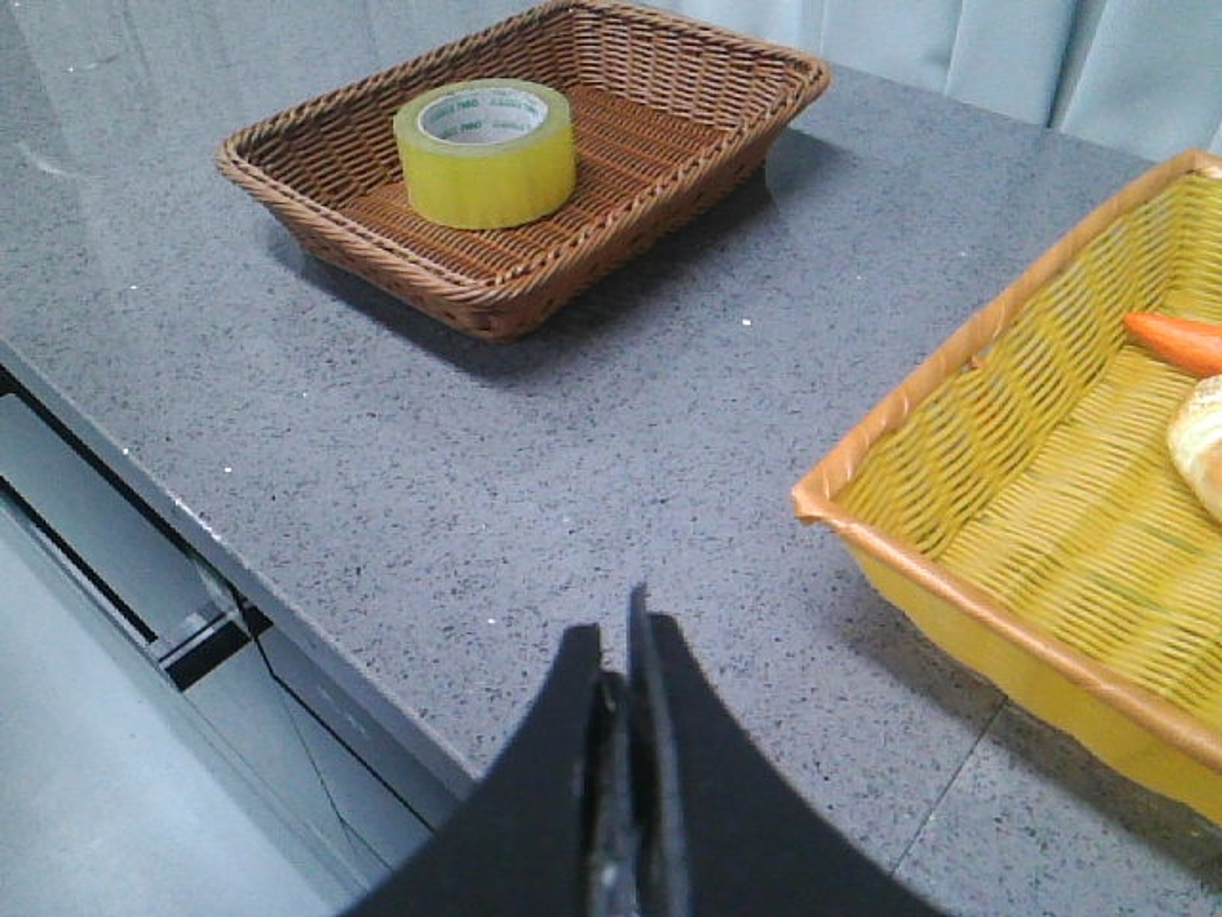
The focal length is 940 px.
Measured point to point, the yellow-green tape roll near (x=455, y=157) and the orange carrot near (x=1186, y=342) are 40.2 centimetres apart.
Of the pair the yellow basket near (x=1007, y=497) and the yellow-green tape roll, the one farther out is the yellow-green tape roll.
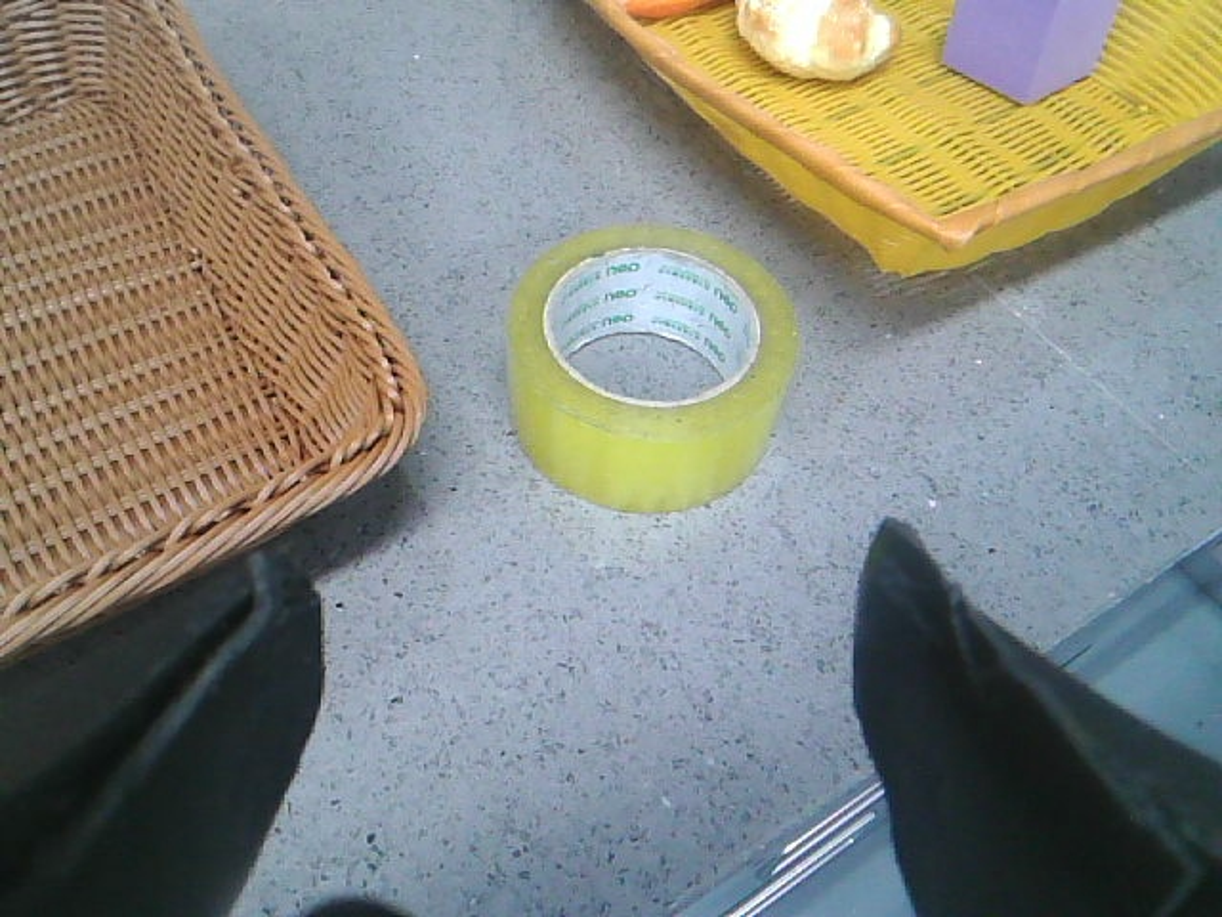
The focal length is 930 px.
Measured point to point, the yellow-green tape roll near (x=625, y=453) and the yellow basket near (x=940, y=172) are 25.1 centimetres apart.
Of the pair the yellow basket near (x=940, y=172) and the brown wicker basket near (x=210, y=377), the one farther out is the yellow basket.
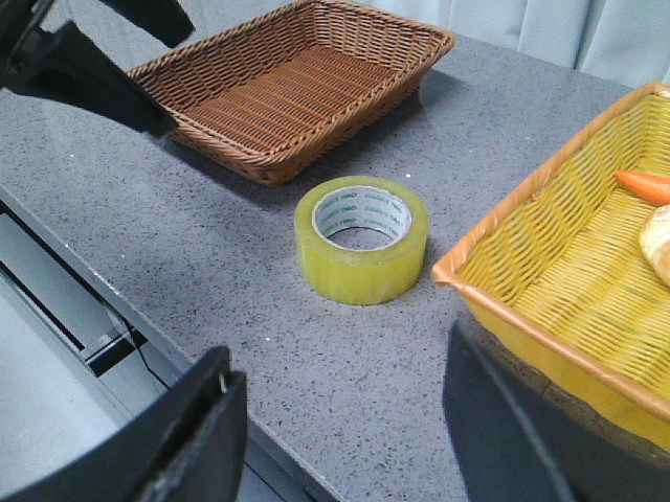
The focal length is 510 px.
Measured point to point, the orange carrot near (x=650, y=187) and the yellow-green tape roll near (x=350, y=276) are 29.6 centimetres apart.
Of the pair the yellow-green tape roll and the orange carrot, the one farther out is the orange carrot.
